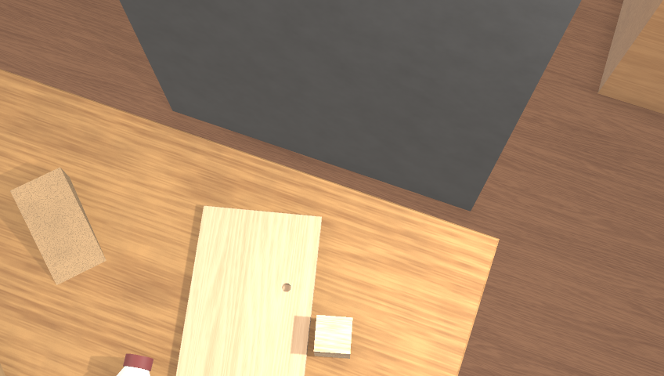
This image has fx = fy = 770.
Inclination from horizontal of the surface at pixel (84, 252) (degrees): 16
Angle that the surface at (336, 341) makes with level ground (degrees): 0
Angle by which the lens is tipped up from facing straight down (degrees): 19
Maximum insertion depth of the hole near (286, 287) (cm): 0.8
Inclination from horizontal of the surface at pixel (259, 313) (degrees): 0
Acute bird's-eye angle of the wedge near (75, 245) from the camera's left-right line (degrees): 62
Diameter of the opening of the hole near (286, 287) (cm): 1.0
